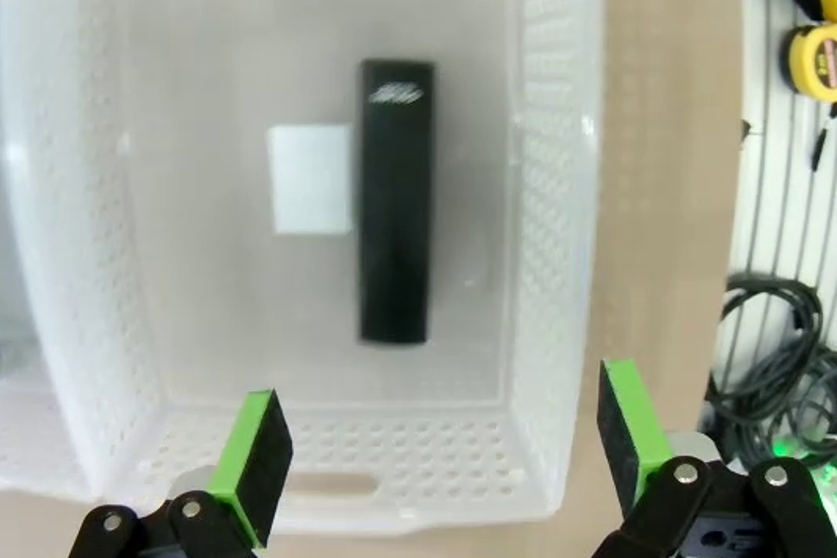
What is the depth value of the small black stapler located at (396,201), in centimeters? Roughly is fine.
The small black stapler located at (396,201) sits about 21 centimeters away.
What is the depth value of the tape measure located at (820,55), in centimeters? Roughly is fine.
The tape measure located at (820,55) sits about 33 centimeters away.
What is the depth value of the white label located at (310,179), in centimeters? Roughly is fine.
The white label located at (310,179) sits about 26 centimeters away.
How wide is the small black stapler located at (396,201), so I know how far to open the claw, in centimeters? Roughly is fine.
It's about 3 centimeters across.
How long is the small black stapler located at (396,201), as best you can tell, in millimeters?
Somewhere around 109 millimeters.
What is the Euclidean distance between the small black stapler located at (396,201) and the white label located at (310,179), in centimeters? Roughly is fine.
Straight line: 6 centimeters.
